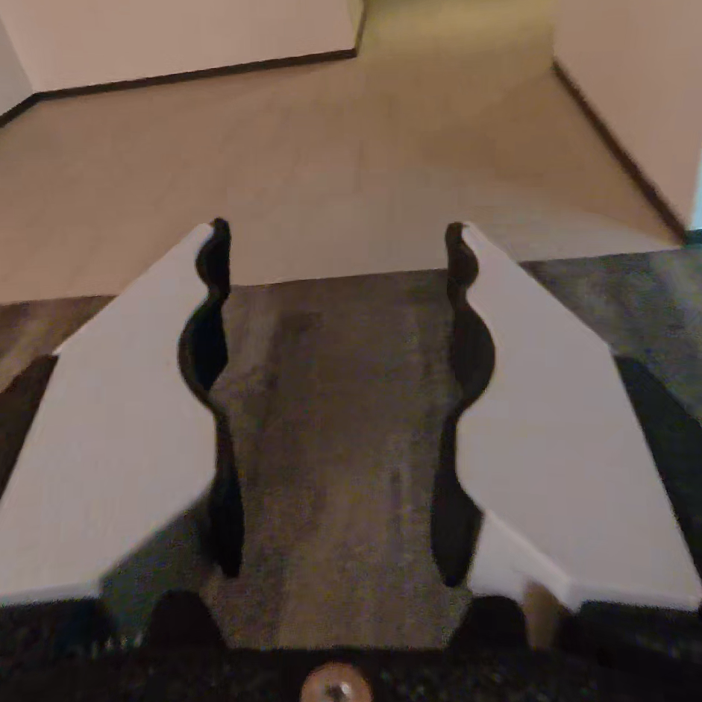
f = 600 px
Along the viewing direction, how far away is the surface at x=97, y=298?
~2157 mm
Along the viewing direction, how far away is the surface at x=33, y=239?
~2599 mm
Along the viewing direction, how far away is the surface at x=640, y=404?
~88 mm
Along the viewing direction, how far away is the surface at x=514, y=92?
~3147 mm
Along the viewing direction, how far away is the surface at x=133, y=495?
~74 mm
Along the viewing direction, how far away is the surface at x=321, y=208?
~2431 mm
